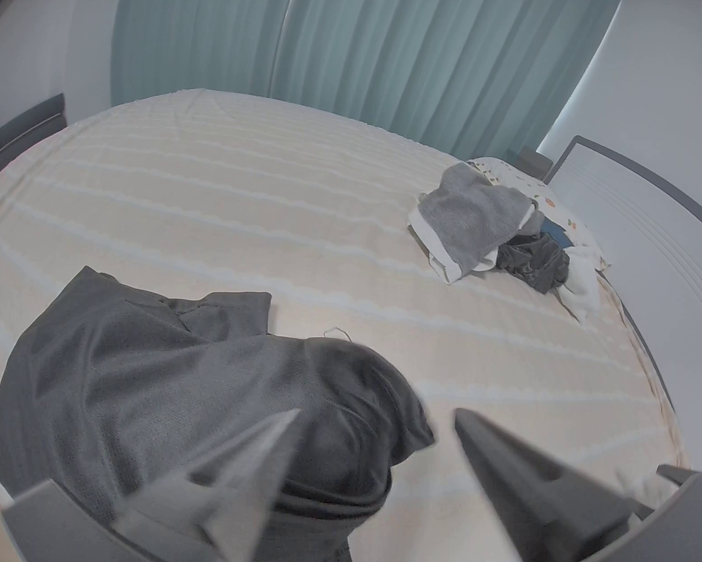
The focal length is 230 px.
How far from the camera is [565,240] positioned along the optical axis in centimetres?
34.7

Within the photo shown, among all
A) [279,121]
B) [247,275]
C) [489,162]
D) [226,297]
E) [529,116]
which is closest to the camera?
[226,297]

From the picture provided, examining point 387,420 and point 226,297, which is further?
point 226,297

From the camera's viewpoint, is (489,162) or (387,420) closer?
(387,420)

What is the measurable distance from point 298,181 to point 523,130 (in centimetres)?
158.0

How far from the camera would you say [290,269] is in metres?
0.231

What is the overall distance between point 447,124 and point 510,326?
141.5 centimetres

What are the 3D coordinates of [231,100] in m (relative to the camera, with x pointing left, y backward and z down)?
(0.517, -0.799, -0.763)

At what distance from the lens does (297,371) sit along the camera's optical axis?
13.9 cm

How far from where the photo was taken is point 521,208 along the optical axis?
0.906 ft

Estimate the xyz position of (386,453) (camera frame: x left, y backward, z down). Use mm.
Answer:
(-21, -124, 109)

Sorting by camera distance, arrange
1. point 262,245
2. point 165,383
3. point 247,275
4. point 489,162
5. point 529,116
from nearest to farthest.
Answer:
point 165,383 < point 247,275 < point 262,245 < point 489,162 < point 529,116

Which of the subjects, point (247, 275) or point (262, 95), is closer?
point (247, 275)

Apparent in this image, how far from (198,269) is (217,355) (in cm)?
10.5

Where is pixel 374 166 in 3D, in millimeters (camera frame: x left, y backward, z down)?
(-51, -525, -273)

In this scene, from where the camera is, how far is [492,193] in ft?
1.004

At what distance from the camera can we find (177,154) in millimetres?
353

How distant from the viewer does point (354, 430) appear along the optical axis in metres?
0.128

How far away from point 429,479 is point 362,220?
30.8cm

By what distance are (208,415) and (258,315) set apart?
7.7cm

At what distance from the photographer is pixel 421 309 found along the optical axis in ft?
0.780

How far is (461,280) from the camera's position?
0.297m

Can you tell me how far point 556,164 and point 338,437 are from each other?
1512mm
